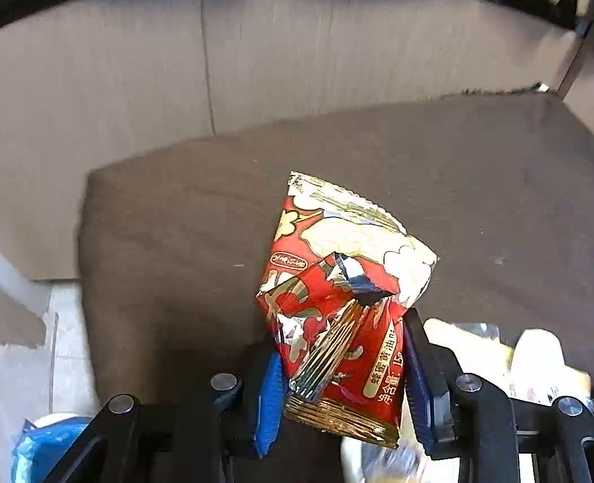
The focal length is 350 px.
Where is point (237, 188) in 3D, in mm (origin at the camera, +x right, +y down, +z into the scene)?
(-37, -32, 213)

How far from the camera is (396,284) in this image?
0.10 meters

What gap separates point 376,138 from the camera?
0.24 metres

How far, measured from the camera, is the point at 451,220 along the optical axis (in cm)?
20.7

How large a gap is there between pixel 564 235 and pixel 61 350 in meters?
0.87

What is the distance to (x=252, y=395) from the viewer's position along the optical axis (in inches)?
3.03

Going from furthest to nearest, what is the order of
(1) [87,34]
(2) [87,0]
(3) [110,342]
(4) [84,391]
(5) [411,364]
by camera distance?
(4) [84,391]
(1) [87,34]
(2) [87,0]
(3) [110,342]
(5) [411,364]

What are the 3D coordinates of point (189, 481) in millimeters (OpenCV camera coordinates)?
(-21, 42, 49)

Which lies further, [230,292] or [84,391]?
[84,391]

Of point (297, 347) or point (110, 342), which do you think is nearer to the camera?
point (297, 347)

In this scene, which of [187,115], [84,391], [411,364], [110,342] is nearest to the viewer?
[411,364]

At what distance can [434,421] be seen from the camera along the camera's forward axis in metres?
0.06

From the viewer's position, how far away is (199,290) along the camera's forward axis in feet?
0.58

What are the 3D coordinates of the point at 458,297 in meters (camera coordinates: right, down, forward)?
(0.089, 0.032, 0.178)

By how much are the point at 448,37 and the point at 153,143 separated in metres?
0.34

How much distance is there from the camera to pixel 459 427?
0.06m

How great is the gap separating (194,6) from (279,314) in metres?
0.28

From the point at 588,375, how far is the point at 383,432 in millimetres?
165

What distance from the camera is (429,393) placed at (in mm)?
70

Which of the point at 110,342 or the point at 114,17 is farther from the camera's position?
the point at 114,17

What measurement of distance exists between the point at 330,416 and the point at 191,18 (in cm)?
31.2

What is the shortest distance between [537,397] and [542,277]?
8.2cm

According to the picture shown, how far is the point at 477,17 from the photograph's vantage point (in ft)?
0.85
